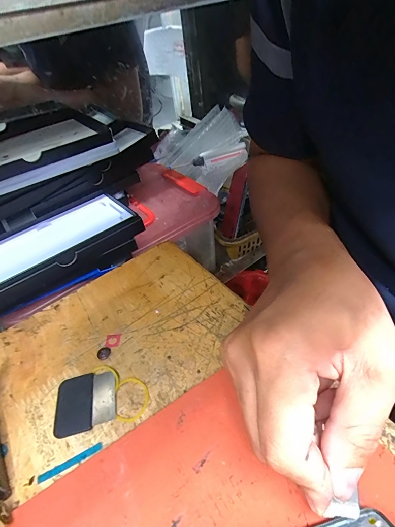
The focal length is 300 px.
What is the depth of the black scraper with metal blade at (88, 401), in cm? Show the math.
Edges: (84, 374), (84, 432)
True size ~ 4.0 cm
Size in pixels = 432 - 374 = 58 px
Depth = focal length * true size / size in pixels = 300 * 4.0 / 58 = 20.7 cm
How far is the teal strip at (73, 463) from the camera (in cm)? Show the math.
Edges: (36, 481), (102, 445)
True size ~ 4.6 cm
Size in pixels = sqrt((102 - 36)**2 + (481 - 445)**2) = 75 px
Depth = focal length * true size / size in pixels = 300 * 4.6 / 75 = 18.4 cm
